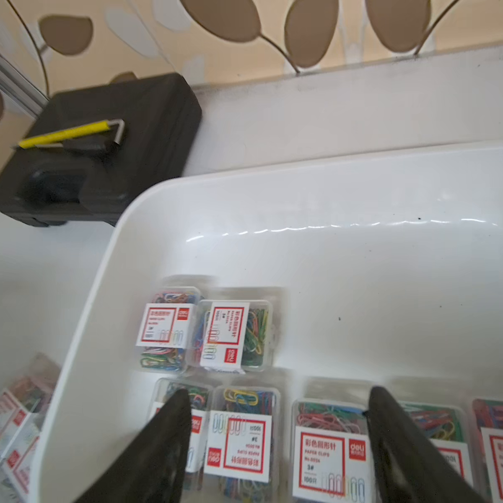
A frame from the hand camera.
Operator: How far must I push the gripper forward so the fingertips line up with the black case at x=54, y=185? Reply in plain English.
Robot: About 28.6 centimetres.
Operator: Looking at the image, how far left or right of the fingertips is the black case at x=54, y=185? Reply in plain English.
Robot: Approximately 28.7 centimetres left.
